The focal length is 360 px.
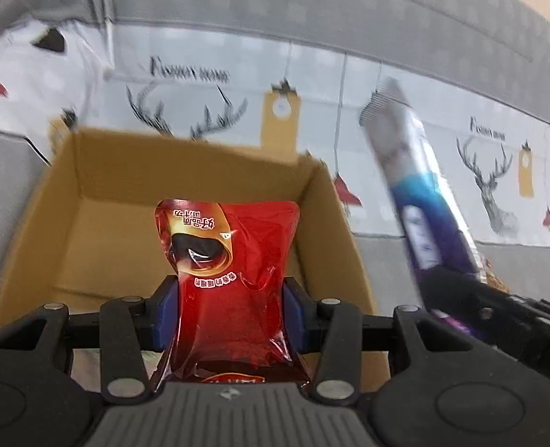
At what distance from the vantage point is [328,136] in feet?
1.93

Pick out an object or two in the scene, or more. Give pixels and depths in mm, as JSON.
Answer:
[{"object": "white printed cloth", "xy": [194, 85], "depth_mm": 520}, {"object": "open cardboard box", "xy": [342, 248], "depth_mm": 342}, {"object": "red snack pouch", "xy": [230, 262], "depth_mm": 154}]

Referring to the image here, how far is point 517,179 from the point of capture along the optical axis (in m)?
0.70

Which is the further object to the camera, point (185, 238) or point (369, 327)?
point (185, 238)

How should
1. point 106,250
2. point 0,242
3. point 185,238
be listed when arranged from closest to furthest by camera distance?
point 185,238 → point 0,242 → point 106,250

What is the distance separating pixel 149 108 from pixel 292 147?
241 millimetres

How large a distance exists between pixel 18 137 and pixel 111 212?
0.472 feet

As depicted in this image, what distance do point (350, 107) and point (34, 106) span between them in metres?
0.49

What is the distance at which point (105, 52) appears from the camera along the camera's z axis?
460mm

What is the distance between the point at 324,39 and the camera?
1.749 ft

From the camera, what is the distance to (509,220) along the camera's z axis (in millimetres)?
669

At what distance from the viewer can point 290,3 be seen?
49.3 centimetres

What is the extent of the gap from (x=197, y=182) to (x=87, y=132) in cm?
13.7

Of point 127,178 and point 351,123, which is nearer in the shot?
point 127,178

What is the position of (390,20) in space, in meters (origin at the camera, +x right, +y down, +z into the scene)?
(0.216, -0.351, 0.535)

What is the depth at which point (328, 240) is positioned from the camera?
1.216 feet

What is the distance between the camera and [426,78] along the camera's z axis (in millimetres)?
595

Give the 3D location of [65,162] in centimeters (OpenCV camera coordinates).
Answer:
(-21.2, -6.1, 31.4)
